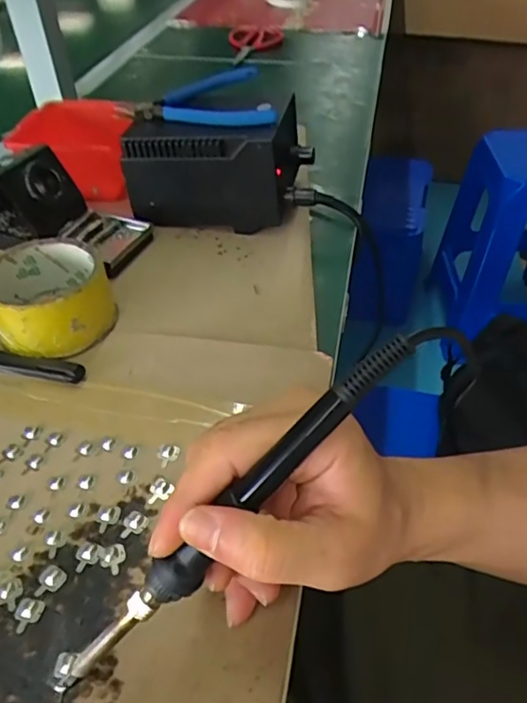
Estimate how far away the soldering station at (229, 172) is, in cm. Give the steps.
Edges: (121, 161), (314, 161)
Physical span parallel to the image plane ≈ 18.1 cm
Span in pixels = 314 − 121 = 193 px
Focal length ≈ 560 px
Distance = focal length × physical span / span in pixels = 560 × 18.1 / 193 = 52.5 cm
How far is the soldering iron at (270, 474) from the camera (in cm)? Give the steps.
Edges: (73, 664), (468, 345)
Physical span parallel to the image plane ≈ 20.1 cm
Span in pixels = √((468 − 73)² + (664 − 345)²) = 508 px
Distance = focal length × physical span / span in pixels = 560 × 20.1 / 508 = 22.2 cm
